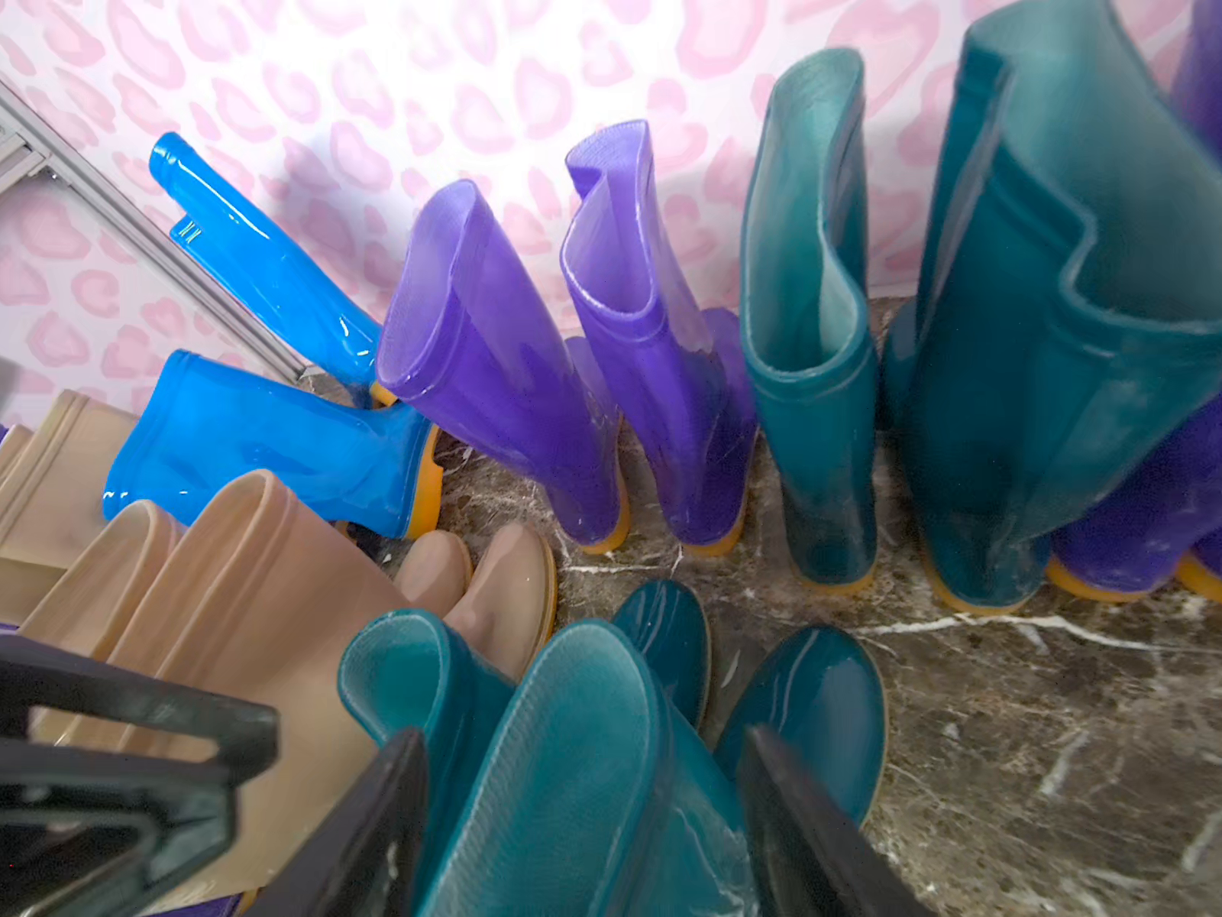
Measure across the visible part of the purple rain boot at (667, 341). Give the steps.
Real size ≈ 27.0 cm
Endpoints: (579, 144), (744, 513)
Size in the image = √((744 - 579)² + (513 - 144)²) = 404 px
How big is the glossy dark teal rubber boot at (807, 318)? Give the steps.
Real size ≈ 29.0 cm
Endpoints: (795, 64), (821, 590)
Size in the image = √((821 - 795)² + (590 - 64)²) = 527 px
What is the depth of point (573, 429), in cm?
35.9
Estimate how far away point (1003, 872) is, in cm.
27.4
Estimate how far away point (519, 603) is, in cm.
42.8
